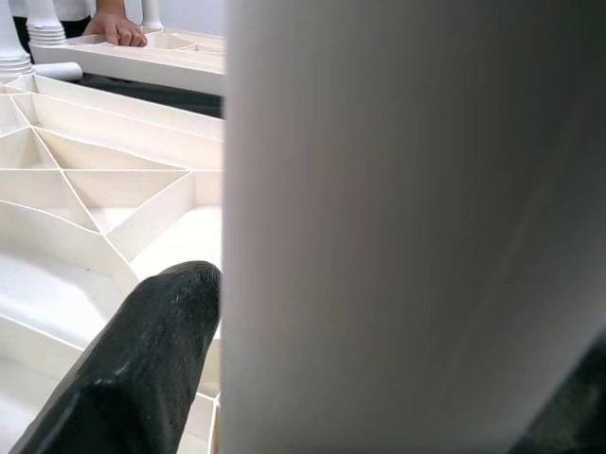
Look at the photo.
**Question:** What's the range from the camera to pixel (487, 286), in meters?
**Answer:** 0.052

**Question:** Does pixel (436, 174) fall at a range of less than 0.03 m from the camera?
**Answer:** nope

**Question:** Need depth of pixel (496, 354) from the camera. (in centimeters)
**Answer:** 5.9

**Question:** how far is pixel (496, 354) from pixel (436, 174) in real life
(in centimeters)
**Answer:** 3.4

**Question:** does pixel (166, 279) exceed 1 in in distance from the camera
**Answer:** yep

